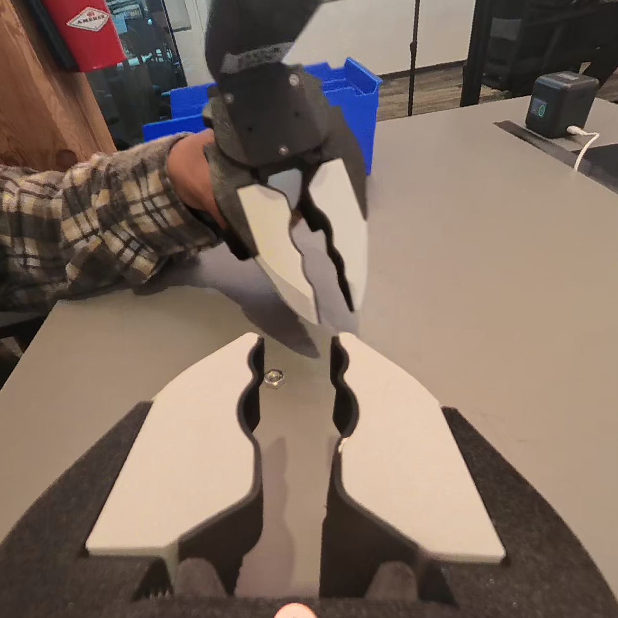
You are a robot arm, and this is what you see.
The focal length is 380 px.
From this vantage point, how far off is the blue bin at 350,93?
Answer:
The camera is 480 mm from the blue bin at 350,93.
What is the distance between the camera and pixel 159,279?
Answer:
398 mm from the camera.
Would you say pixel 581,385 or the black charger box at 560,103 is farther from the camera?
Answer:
The black charger box at 560,103 lies farther out.
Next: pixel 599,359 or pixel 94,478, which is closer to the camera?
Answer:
Pixel 94,478 is the nearer one.
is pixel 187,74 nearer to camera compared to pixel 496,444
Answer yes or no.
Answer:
No
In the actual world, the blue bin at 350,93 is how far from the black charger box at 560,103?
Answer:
Just about 279 mm.
